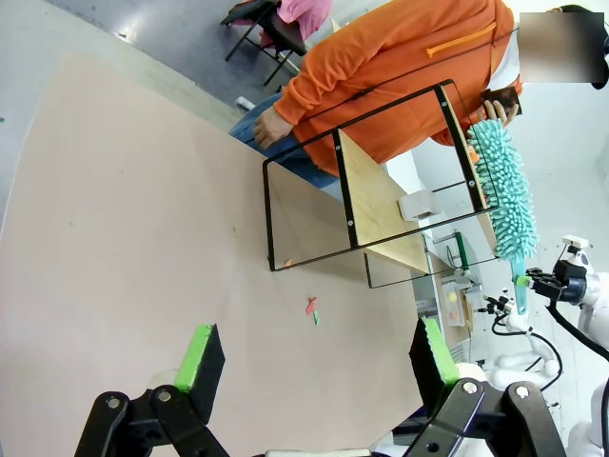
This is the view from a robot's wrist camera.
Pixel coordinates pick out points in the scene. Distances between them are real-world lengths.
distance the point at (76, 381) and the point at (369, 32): ~69.5 centimeters
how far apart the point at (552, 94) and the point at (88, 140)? Looks like 322.3 centimeters.
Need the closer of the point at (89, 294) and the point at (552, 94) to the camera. It's the point at (89, 294).
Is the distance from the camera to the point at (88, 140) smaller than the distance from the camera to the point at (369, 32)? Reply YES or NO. YES
